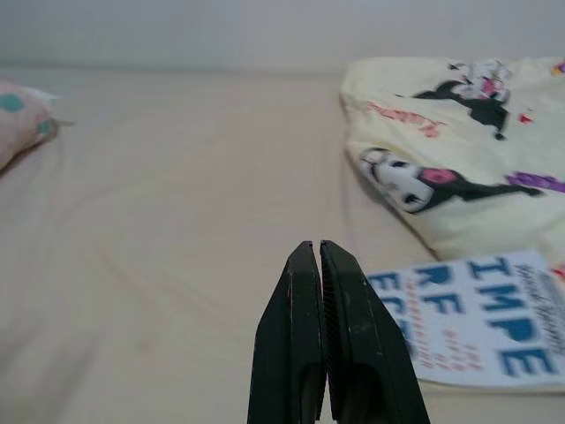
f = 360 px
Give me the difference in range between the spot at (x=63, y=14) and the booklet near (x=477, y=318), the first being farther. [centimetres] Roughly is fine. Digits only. 52
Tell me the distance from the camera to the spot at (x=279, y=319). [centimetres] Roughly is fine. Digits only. 8
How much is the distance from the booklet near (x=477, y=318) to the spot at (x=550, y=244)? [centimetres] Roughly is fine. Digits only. 12
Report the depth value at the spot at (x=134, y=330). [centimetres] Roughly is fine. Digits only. 42
